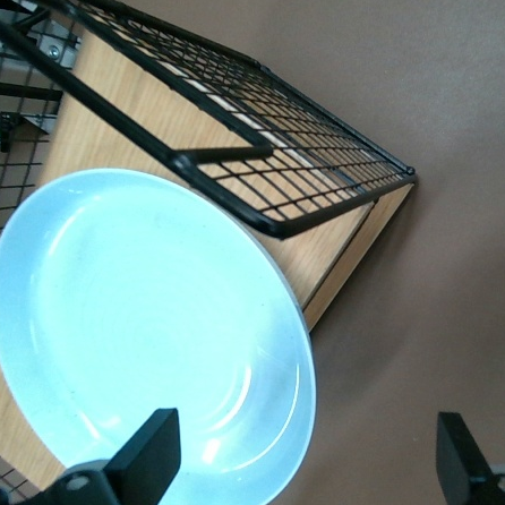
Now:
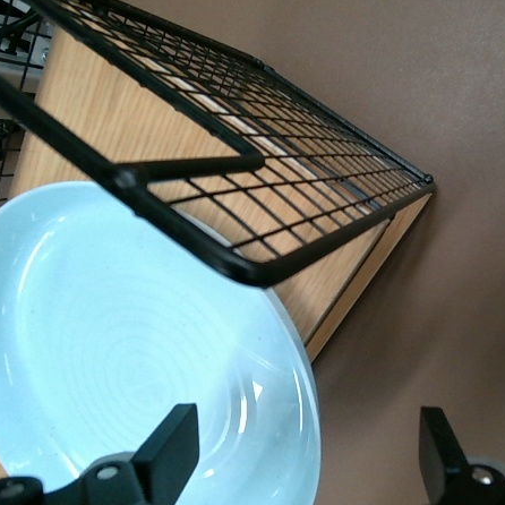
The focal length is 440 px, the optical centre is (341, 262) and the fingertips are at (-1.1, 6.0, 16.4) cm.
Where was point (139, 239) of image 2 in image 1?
[157, 219]
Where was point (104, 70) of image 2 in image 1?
[127, 73]
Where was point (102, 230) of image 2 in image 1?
[124, 211]
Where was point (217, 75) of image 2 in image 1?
[223, 76]
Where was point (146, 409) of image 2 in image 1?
[160, 370]
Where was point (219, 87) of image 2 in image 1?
[227, 88]
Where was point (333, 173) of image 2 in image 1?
[326, 163]
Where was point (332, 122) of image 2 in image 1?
[323, 119]
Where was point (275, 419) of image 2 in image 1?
[275, 377]
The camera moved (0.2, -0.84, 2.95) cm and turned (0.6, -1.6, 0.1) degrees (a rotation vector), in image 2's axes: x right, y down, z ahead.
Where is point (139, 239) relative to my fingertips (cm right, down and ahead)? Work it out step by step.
In image 1: (157, 219)
Lens distortion: small
With the camera's turn undone = (157, 219) rotated by (-0.6, 1.6, -0.1) degrees = (171, 224)
Disparity in x = 171 - 139 = 32 px
Pixels from centre = 171 - 341 = -170 px
Depth = (focal length * move right - pixels from centre * move ahead) / disparity = (440 * 0.2 - (-170) * 2.95) / 32 = (88 - (-501.5)) / 32 = 589.5 / 32 = 18.4 cm
Right of the camera = (x - centre x) * depth / focal length = (139 - 341) * 18.4 / 440 = -8.4 cm
Down from the camera = (y - centre y) * depth / focal length = (239 - 262) * 18.4 / 440 = -1.0 cm
From the fingertips = (right, down, depth) - fingertips = (-8.4, -1.0, 18.4) - (-1.1, 6.0, 16.4) = (-7.3, -7.0, 2.0) cm
Between the fingers? no
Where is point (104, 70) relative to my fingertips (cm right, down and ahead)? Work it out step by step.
In image 1: (127, 73)
Lens distortion: small
With the camera's turn undone = (127, 73) rotated by (-0.6, 1.6, -0.1) degrees = (143, 81)
Disparity in x = 143 - 104 = 39 px
Pixels from centre = 143 - 341 = -198 px
Depth = (focal length * move right - pixels from centre * move ahead) / disparity = (440 * 0.2 - (-198) * 2.95) / 39 = (88 - (-584.1)) / 39 = 672.1 / 39 = 17.2 cm
Right of the camera ≈ -9.4 cm
Down from the camera ≈ -7.6 cm
From the fingertips = (right, down, depth) - fingertips = (-9.4, -7.6, 17.2) - (-1.1, 6.0, 16.4) = (-8.3, -13.6, 0.8) cm
Between the fingers? no
